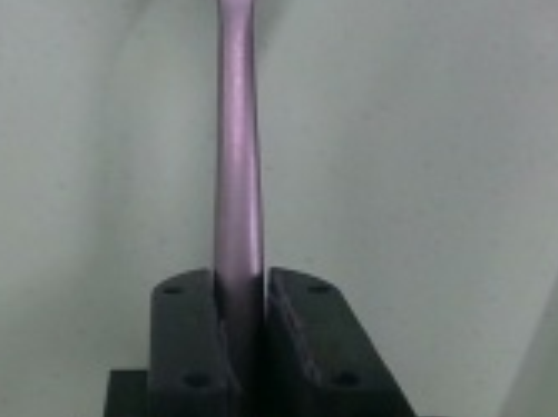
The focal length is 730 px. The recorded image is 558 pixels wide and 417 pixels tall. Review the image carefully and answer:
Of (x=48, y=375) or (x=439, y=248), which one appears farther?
(x=439, y=248)

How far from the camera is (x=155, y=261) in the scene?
128mm

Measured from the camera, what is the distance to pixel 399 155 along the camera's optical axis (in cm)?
15.0

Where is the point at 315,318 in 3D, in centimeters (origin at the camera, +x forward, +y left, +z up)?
(8.8, -0.4, -1.3)

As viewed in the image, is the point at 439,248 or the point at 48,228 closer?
the point at 48,228

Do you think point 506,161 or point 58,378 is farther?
point 506,161

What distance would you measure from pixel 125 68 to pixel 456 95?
0.225 ft

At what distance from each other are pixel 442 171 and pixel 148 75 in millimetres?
63

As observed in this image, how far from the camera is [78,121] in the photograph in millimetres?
126

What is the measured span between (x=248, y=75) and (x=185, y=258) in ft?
0.13

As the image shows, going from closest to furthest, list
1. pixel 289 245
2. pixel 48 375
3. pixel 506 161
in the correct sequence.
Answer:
pixel 48 375, pixel 289 245, pixel 506 161

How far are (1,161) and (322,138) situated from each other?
60mm

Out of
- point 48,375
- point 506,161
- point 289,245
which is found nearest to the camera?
point 48,375

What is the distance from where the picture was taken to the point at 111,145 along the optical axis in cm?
12.7

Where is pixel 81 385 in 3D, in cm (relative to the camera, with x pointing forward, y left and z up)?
(12.0, 3.4, -3.0)

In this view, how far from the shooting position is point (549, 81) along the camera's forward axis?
16.7 centimetres

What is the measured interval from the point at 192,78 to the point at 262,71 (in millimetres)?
14

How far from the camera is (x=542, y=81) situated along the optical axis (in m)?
0.17

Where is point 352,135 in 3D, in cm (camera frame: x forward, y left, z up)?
(14.7, -1.4, 1.4)

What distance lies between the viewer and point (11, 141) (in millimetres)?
121

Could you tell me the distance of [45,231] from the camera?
0.12 m

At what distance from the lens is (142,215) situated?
12.8 cm

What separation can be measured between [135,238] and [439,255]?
6.2 cm
